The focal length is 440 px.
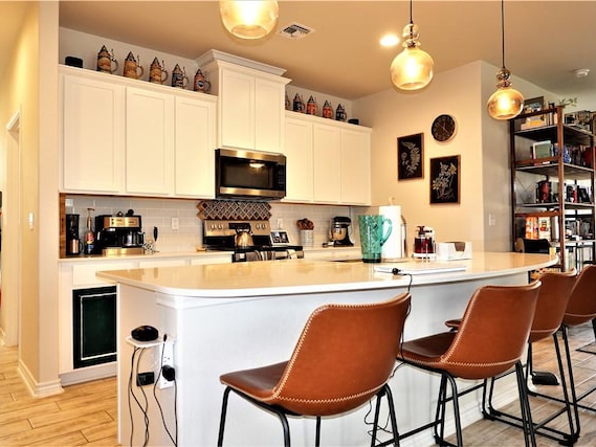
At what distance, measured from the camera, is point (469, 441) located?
7.41 feet

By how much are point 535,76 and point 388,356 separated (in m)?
4.64

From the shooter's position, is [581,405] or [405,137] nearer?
[581,405]

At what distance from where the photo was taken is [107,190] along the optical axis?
3.55 m

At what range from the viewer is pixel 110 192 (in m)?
3.57

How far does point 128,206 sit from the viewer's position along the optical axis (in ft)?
12.9

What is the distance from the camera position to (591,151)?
4874 mm

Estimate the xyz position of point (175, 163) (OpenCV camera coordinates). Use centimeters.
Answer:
(-108, -53, 392)

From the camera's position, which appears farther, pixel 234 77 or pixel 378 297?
pixel 234 77

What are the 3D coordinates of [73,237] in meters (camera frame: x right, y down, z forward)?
(-1.75, 0.11, 3.47)

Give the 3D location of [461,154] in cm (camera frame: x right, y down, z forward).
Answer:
(166, -70, 445)

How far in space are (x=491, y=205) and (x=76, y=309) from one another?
150 inches

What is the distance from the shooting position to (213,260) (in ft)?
12.7

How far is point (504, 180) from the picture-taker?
4.58 metres

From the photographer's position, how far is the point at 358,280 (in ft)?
4.84

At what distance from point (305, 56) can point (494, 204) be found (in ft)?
7.87

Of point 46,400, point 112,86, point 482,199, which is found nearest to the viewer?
point 46,400

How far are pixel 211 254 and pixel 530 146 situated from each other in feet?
12.5

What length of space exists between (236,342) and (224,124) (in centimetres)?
288

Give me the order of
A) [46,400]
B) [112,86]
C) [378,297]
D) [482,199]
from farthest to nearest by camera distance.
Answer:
[482,199] > [112,86] > [46,400] > [378,297]

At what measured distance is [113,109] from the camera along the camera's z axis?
3579mm

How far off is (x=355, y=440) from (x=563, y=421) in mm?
1348

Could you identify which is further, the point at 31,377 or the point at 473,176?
the point at 473,176
